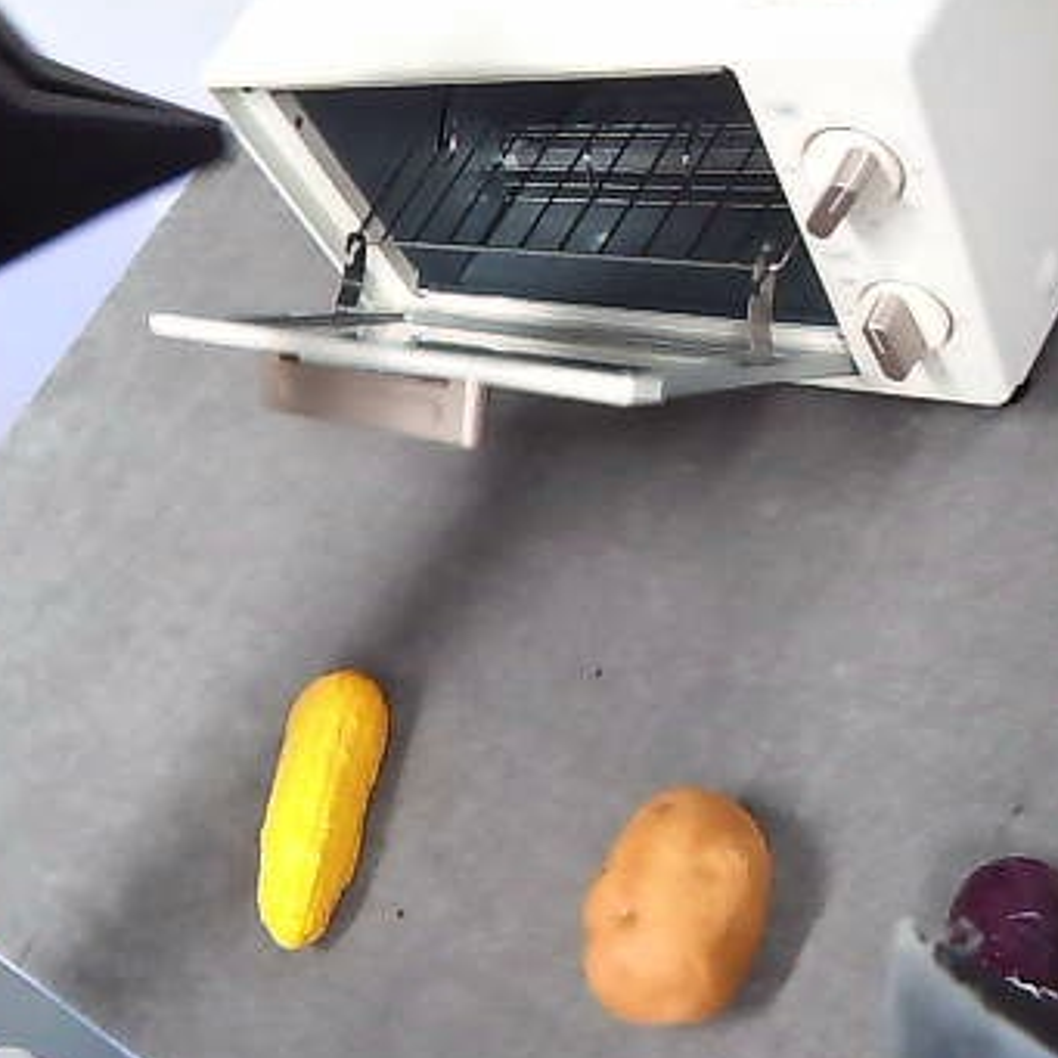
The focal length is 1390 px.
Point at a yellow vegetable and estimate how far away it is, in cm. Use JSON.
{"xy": [336, 721], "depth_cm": 64.5}
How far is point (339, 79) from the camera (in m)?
0.596
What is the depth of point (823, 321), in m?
0.591
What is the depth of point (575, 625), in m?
0.647
